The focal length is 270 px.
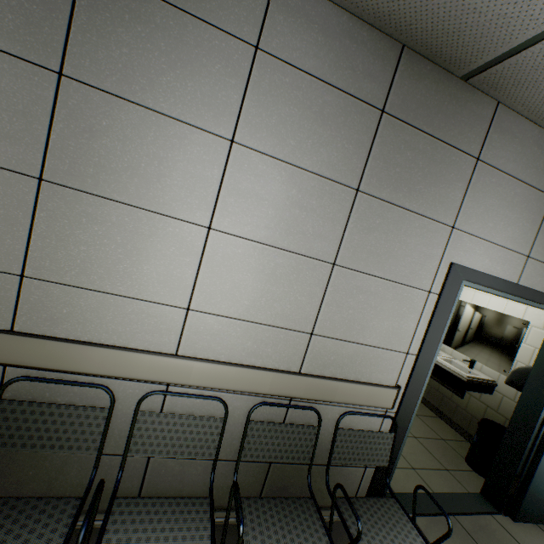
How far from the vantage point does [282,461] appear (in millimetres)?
1814

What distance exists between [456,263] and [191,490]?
242cm

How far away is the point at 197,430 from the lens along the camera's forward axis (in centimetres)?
165

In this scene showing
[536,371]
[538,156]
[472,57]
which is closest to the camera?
[472,57]

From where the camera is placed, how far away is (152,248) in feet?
4.86

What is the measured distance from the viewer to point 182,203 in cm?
148

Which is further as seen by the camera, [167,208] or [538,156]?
[538,156]

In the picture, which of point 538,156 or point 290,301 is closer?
point 290,301

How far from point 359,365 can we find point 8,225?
2203 mm

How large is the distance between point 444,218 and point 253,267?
4.59 feet

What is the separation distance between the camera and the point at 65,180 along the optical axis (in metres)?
1.33

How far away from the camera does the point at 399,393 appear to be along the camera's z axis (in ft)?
6.91

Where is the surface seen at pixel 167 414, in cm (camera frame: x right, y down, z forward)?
(-62, 84, 160)

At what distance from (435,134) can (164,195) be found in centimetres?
174

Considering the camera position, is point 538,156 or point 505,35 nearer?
point 505,35

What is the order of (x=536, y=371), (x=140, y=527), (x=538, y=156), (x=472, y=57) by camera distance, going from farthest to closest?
1. (x=536, y=371)
2. (x=538, y=156)
3. (x=472, y=57)
4. (x=140, y=527)

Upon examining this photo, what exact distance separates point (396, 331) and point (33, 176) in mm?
2336

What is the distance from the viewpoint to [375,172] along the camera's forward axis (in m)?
1.72

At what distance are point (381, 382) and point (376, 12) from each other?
230 cm

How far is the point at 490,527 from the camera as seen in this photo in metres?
2.53

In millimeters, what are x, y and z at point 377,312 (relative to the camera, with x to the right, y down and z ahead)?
(747, 285, 1920)

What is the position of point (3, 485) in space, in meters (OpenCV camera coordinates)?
(-1.49, 1.19, 1.52)

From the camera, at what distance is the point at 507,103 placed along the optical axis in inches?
71.6
